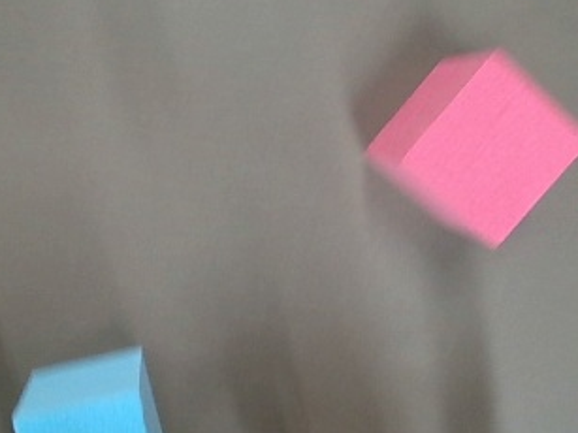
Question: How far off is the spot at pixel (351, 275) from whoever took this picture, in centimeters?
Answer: ~39.1 centimeters

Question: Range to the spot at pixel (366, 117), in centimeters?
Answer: ~37.9 centimeters

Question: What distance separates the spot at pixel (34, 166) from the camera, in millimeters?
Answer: ~355 millimeters

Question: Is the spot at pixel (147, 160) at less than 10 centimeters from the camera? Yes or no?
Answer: no

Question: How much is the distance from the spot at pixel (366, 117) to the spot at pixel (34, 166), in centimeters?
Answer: ~16.9 centimeters

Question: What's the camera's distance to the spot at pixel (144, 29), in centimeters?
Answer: ~35.4 centimeters

